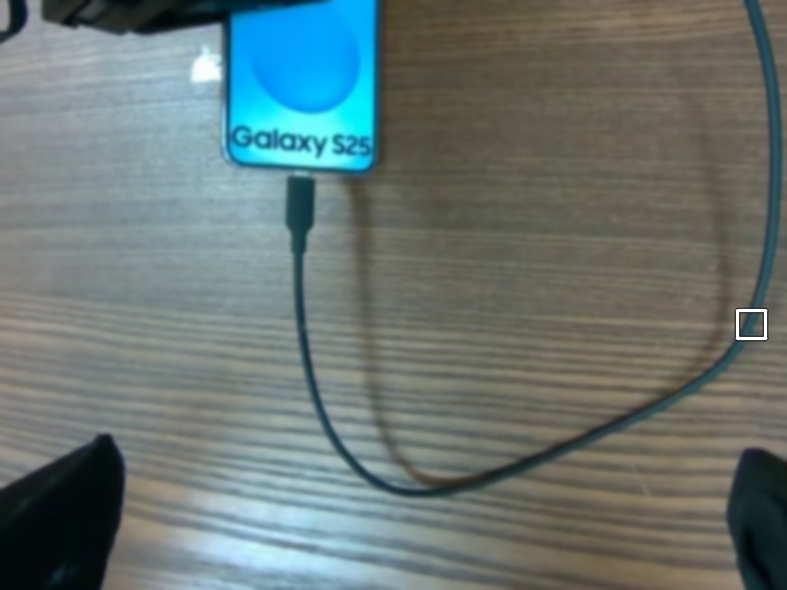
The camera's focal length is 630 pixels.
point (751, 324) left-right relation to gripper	right
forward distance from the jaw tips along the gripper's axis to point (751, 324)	15 cm
